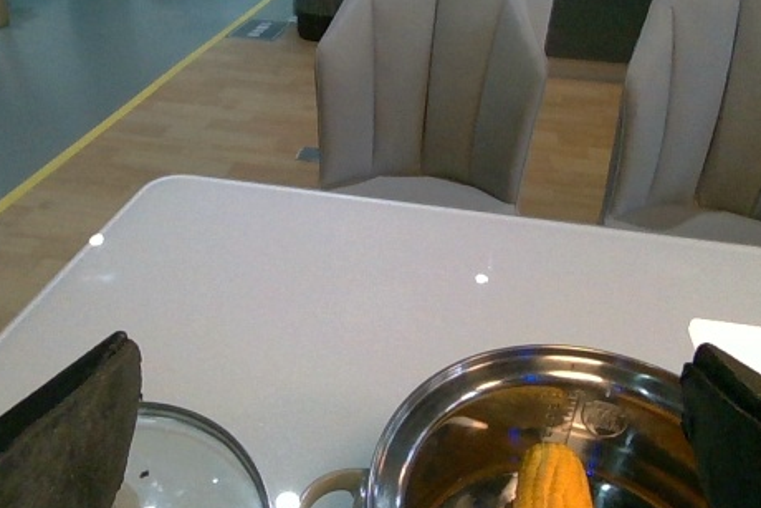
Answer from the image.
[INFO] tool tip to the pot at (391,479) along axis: 14.8 cm
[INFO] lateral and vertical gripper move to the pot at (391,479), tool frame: right by 1.4 cm; down by 21.2 cm
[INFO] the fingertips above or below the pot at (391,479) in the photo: above
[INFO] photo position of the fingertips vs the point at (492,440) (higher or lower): higher
